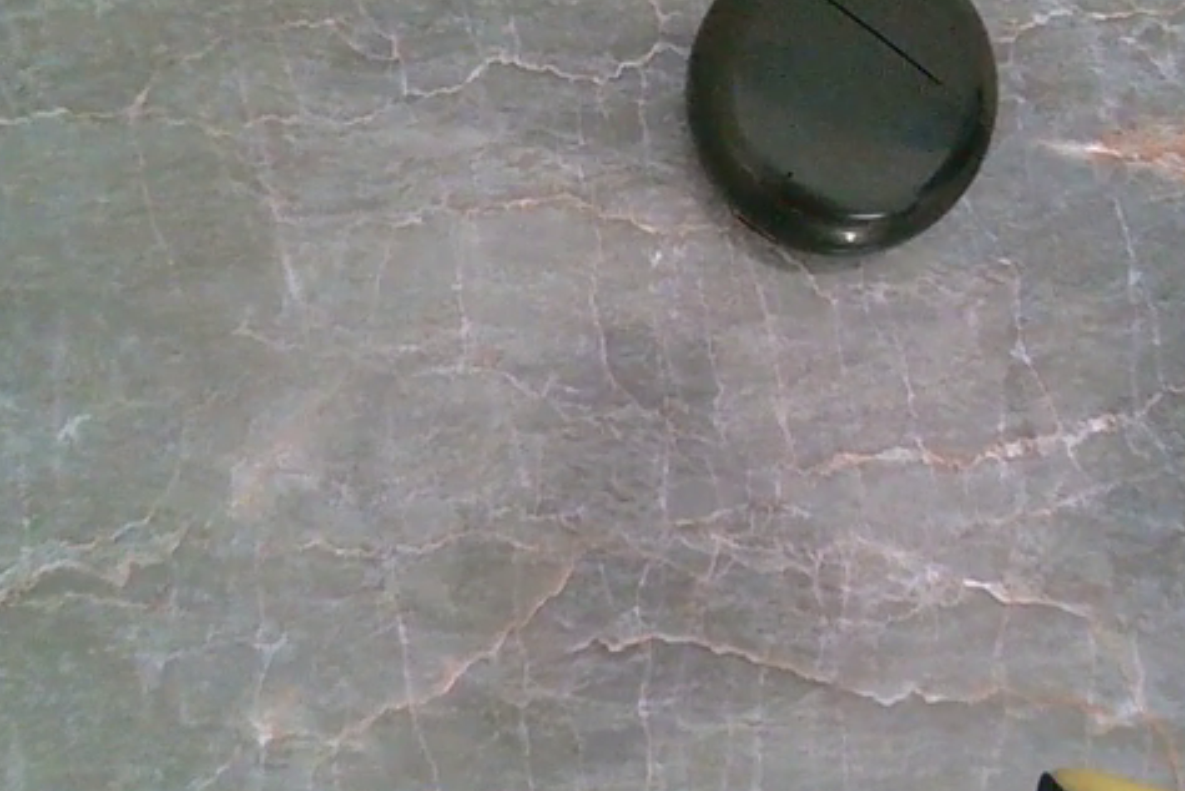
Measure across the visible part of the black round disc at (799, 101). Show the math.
Physical size: about 4.8 cm
Edges: (691, 129), (992, 54)
Size in the image = sqrt((992 - 691)^2 + (129 - 54)^2) = 310 px
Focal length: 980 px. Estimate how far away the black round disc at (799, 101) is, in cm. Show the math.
Distance = focal length * physical size / size in the image = 980 * 4.8 / 310 = 15.2 cm
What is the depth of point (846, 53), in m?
0.15
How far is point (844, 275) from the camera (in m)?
0.17
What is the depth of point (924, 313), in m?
0.17
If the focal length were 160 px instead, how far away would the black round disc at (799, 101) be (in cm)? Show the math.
Distance = focal length * physical size / size in the image = 160 * 4.8 / 310 = 2.5 cm
